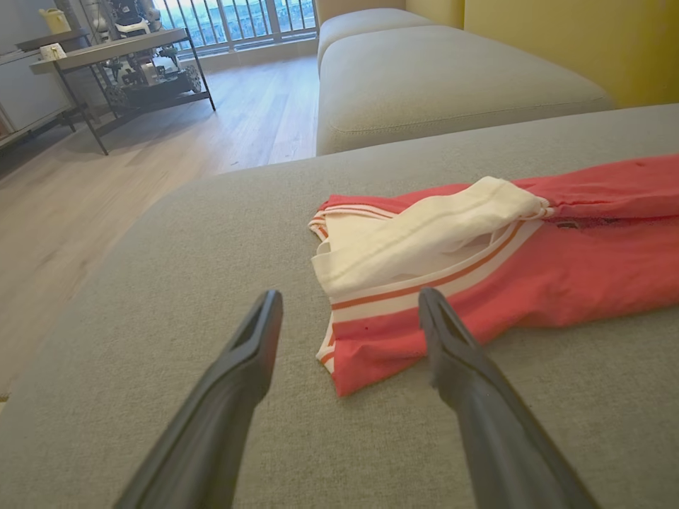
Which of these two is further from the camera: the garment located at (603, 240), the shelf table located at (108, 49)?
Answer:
That would be the shelf table.
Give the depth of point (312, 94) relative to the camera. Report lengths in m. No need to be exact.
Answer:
Point (312, 94) sits about 2.23m away.
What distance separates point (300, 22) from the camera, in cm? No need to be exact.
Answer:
About 348cm from the camera.
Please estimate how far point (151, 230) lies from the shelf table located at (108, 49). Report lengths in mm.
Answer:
Just about 1827mm.
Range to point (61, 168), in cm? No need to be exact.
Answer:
Around 177cm.
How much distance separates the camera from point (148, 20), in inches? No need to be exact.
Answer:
93in from the camera.
